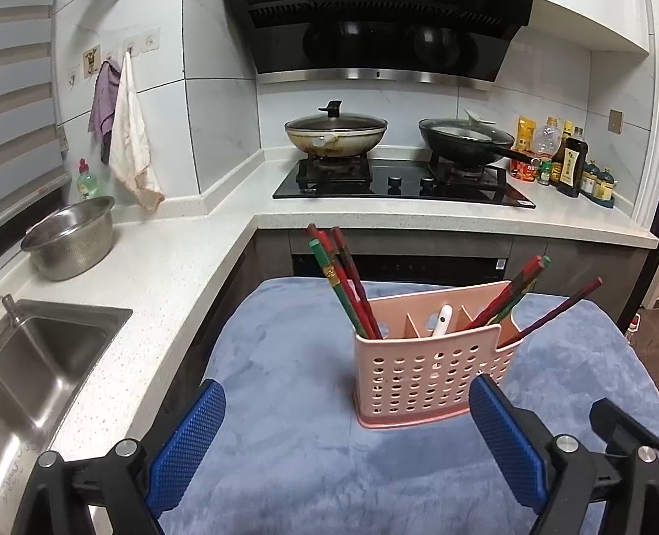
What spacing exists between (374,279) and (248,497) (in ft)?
2.205

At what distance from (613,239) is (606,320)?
47.0 centimetres

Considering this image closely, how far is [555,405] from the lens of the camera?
12.45 inches

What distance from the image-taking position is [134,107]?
61.5 centimetres

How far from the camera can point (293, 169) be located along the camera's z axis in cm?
110.6

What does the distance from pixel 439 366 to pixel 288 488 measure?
20.2 cm

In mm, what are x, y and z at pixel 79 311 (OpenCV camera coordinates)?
(-469, 73, 464)

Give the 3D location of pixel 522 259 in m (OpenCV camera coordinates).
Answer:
(0.543, -0.030, 0.795)

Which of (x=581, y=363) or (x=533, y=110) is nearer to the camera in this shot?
(x=581, y=363)

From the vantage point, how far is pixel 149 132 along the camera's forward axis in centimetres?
67.6

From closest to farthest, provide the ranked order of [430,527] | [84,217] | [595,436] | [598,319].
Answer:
1. [430,527]
2. [595,436]
3. [598,319]
4. [84,217]

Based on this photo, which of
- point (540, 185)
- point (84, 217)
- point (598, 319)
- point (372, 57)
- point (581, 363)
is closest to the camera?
point (581, 363)

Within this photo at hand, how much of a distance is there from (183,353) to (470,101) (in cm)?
129.3

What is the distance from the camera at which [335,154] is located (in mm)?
915

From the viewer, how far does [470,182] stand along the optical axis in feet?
3.036

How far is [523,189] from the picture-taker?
96.2 centimetres

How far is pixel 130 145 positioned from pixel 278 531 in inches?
32.04

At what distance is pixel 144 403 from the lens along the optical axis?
32.0 centimetres

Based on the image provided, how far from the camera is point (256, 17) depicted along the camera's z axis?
783 millimetres

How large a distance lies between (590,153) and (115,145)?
5.782ft

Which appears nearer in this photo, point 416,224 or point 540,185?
point 416,224

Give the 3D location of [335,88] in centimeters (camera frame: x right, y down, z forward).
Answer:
(1.5, -69.9, 112.1)

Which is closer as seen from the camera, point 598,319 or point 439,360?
point 439,360
